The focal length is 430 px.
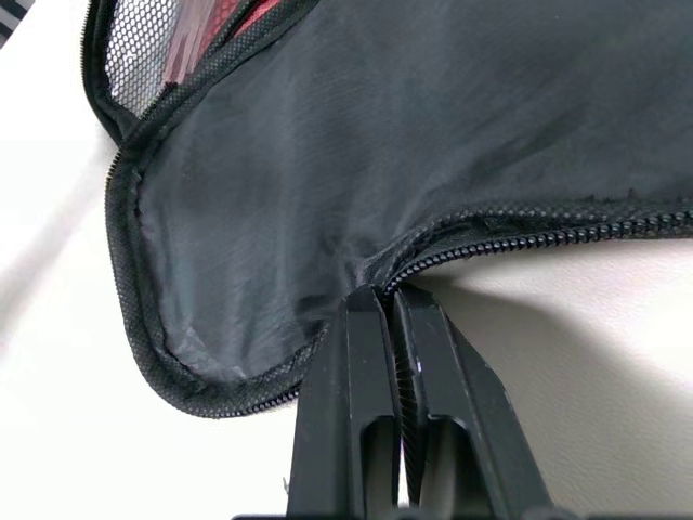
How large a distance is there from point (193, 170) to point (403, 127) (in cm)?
8.1

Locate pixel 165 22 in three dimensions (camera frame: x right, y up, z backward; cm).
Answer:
(-8.3, 11.3, -20.0)

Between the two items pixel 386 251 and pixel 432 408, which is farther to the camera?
pixel 386 251

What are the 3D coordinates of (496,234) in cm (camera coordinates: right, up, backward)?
(3.0, 0.5, -8.2)

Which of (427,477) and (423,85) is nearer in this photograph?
(427,477)

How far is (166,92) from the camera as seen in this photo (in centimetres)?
17.1

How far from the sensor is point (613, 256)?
0.280 feet

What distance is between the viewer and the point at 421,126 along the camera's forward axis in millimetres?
103

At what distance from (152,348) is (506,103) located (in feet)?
0.39

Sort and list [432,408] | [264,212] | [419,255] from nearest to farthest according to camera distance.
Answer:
1. [432,408]
2. [419,255]
3. [264,212]

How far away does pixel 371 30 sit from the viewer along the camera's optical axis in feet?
0.39

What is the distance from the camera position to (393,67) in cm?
11.0

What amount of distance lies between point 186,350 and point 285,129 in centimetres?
7.2

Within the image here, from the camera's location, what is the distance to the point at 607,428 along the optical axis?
0.253ft

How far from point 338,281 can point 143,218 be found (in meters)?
0.09

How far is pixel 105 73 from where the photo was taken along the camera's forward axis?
20.6 cm

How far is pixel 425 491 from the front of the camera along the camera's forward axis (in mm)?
66

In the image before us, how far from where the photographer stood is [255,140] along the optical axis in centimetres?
13.8

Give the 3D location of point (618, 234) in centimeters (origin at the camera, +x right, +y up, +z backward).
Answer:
(4.9, 0.4, -7.5)

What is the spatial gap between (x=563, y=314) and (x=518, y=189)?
27 mm

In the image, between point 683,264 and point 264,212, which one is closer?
point 683,264

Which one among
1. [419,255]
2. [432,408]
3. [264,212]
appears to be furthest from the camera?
[264,212]
